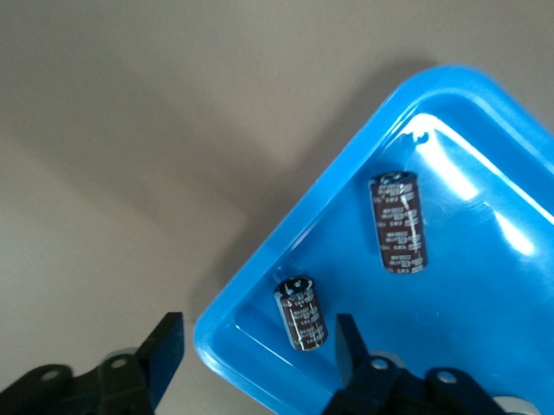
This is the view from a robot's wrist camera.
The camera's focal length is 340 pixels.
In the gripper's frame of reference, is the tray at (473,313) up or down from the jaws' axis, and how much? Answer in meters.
Go 0.021 meters down.
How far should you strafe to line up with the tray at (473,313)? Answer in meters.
My estimate is 0.154 meters to the right.
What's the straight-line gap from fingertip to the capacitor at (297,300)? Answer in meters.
That's about 0.068 meters.
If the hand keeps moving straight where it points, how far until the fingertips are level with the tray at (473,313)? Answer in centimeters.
Estimated 8.0 centimeters.
